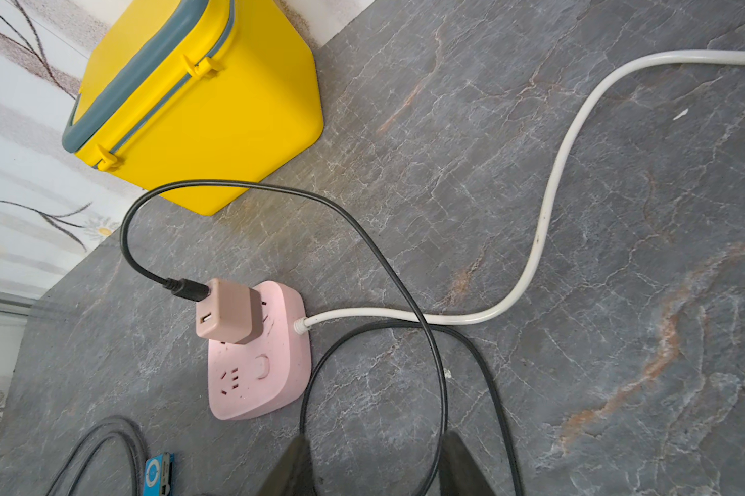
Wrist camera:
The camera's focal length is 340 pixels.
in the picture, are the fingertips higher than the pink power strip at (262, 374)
No.
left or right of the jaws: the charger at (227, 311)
Left.
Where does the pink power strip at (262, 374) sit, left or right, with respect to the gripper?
Left.
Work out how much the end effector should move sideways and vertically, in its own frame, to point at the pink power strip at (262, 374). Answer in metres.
0.085 m left and 0.104 m down.
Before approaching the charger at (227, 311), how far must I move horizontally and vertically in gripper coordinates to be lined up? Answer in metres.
0.110 m left and 0.059 m down.
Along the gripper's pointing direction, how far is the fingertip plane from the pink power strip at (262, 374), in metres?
0.140 m.
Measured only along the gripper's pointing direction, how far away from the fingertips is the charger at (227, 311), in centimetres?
15.5 cm.
